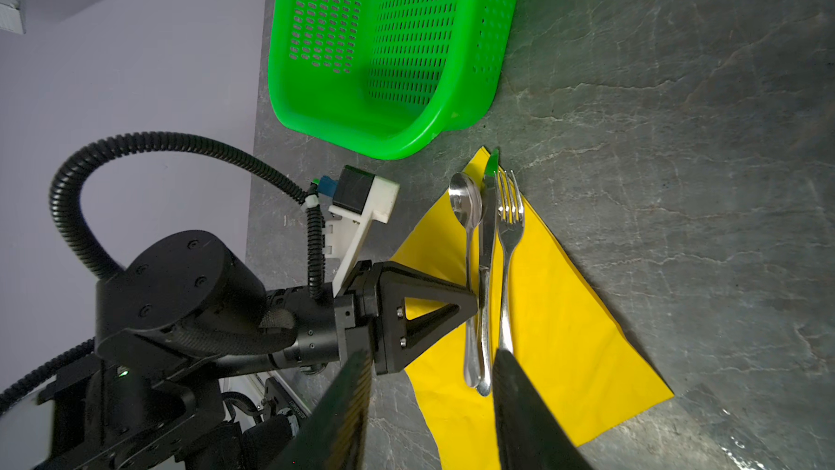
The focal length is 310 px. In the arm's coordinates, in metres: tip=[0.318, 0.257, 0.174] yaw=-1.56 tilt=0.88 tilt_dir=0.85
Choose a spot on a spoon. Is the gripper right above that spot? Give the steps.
Spoon: pixel (464, 191)
Going straight down, the gripper lands at: (583, 282)
Error right in the image ≈ -0.088 m
Error up in the image ≈ 0.061 m
Image right, in the arm's axes = (cos(yaw), sin(yaw)) = (cos(-1.56), sin(-1.56)) = (0.011, -1.000)
Image up, in the arm's axes = (-sin(yaw), cos(yaw)) = (1.000, 0.011)
Move = error right * image right + error up * image up = -0.088 * (0.011, -1.000) + 0.061 * (1.000, 0.011) = (0.060, 0.089) m
Target = tip + move = (0.318, 0.257) + (0.060, 0.089) = (0.378, 0.346) m
Length of the move = sqrt(0.060^2 + 0.089^2) = 0.107 m
Lined up (within 0.02 m)? 0.107 >= 0.02, so no
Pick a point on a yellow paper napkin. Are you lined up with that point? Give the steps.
Yellow paper napkin: pixel (597, 384)
Going straight down, the gripper lands at: (583, 282)
Error right in the image ≈ 0.006 m
Error up in the image ≈ -0.061 m
Image right, in the arm's axes = (cos(yaw), sin(yaw)) = (cos(-1.56), sin(-1.56)) = (0.011, -1.000)
Image up, in the arm's axes = (-sin(yaw), cos(yaw)) = (1.000, 0.011)
Move = error right * image right + error up * image up = 0.006 * (0.011, -1.000) + (-0.061) * (1.000, 0.011) = (-0.061, -0.007) m
Target = tip + move = (0.318, 0.257) + (-0.061, -0.007) = (0.257, 0.250) m
Length of the move = sqrt((-0.061)^2 + (-0.007)^2) = 0.061 m
Lined up (within 0.02 m)? 0.061 >= 0.02, so no
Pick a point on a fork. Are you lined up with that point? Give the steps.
Fork: pixel (510, 224)
Going straight down, the gripper lands at: (583, 282)
Error right in the image ≈ -0.053 m
Error up in the image ≈ 0.036 m
Image right, in the arm's axes = (cos(yaw), sin(yaw)) = (cos(-1.56), sin(-1.56)) = (0.011, -1.000)
Image up, in the arm's axes = (-sin(yaw), cos(yaw)) = (1.000, 0.011)
Move = error right * image right + error up * image up = -0.053 * (0.011, -1.000) + 0.036 * (1.000, 0.011) = (0.035, 0.053) m
Target = tip + move = (0.318, 0.257) + (0.035, 0.053) = (0.353, 0.310) m
Length of the move = sqrt(0.035^2 + 0.053^2) = 0.064 m
Lined up (within 0.02 m)? 0.064 >= 0.02, so no
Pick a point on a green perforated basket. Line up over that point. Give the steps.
Green perforated basket: pixel (393, 10)
Going straight down, the gripper lands at: (583, 282)
Error right in the image ≈ -0.185 m
Error up in the image ≈ 0.253 m
Image right, in the arm's axes = (cos(yaw), sin(yaw)) = (cos(-1.56), sin(-1.56)) = (0.011, -1.000)
Image up, in the arm's axes = (-sin(yaw), cos(yaw)) = (1.000, 0.011)
Move = error right * image right + error up * image up = -0.185 * (0.011, -1.000) + 0.253 * (1.000, 0.011) = (0.251, 0.188) m
Target = tip + move = (0.318, 0.257) + (0.251, 0.188) = (0.569, 0.445) m
Length of the move = sqrt(0.251^2 + 0.188^2) = 0.314 m
Lined up already (within 0.02 m)? 0.314 >= 0.02, so no
